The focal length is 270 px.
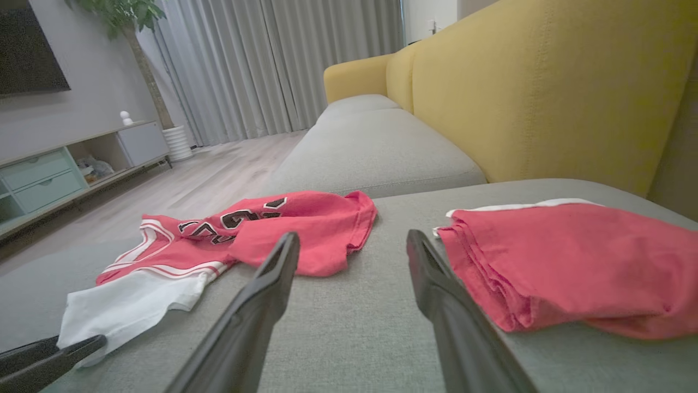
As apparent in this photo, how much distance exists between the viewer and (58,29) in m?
2.011

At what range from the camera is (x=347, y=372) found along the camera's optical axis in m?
0.182

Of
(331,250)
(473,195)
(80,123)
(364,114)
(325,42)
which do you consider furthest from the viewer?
(325,42)

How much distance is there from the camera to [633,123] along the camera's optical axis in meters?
0.461

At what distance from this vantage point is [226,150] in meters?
3.121

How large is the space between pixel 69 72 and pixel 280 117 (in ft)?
6.593

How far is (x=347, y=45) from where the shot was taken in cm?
313.1

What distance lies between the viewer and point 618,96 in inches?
17.36

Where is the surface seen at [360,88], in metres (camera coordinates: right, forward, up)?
(0.104, 2.590, 1.256)

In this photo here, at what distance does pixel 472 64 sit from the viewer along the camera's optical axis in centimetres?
66.1

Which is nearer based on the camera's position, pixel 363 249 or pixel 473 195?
pixel 363 249

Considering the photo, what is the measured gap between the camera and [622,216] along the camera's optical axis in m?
0.240

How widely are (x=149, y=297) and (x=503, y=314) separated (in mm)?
322

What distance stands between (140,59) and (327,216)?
3522 millimetres

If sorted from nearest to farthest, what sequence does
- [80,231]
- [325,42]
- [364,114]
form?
[364,114]
[80,231]
[325,42]

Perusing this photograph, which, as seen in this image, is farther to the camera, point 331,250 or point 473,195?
point 473,195

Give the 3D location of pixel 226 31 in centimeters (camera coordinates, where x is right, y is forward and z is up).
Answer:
(-144.7, 307.4, 218.8)

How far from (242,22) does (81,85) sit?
1.767 metres

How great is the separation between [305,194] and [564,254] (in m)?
0.291

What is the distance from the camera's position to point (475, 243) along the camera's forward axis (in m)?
0.236

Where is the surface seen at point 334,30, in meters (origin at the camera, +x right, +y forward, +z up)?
(-0.178, 3.065, 2.174)

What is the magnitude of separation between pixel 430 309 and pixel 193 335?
228 mm

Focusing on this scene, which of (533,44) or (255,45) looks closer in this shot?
(533,44)
